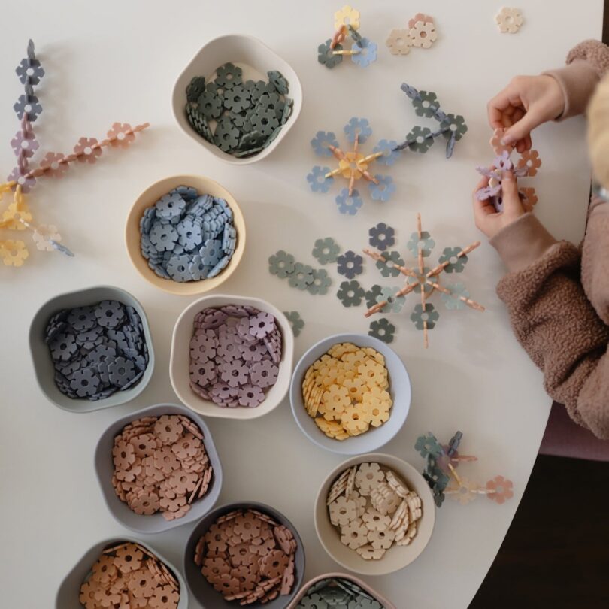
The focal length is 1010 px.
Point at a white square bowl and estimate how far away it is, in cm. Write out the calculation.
Pixel: (246, 58)
Opposite edges: (174, 115), (283, 59)
Apparent span = √((283 − 174)² + (115 − 59)²) = 123 px
True span ≈ 12.5 cm
Distance from the camera = focal length × true span ÷ apparent span = 1010 × 12.5 ÷ 123 = 102.6 cm
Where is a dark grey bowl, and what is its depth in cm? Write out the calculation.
Pixel: (155, 518)
Opposite edges: (96, 470), (221, 479)
Apparent span = √((221 − 96)² + (479 − 470)²) = 125 px
True span ≈ 12.6 cm
Distance from the camera = focal length × true span ÷ apparent span = 1010 × 12.6 ÷ 125 = 101.8 cm
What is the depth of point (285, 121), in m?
1.053
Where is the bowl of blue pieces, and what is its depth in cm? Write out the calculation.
Pixel: (91, 349)
Opposite edges: (58, 404), (125, 292)
Apparent span = √((125 − 58)² + (404 − 292)²) = 131 px
True span ≈ 13.4 cm
Distance from the camera = focal length × true span ÷ apparent span = 1010 × 13.4 ÷ 131 = 103.3 cm
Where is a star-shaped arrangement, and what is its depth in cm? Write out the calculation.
Pixel: (416, 277)
Opposite edges: (365, 248), (483, 310)
Apparent span = √((483 − 365)² + (310 − 248)²) = 133 px
True span ≈ 13.8 cm
Distance from the camera = focal length × true span ÷ apparent span = 1010 × 13.8 ÷ 133 = 104.8 cm
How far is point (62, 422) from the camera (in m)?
1.039
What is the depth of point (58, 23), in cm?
104.7
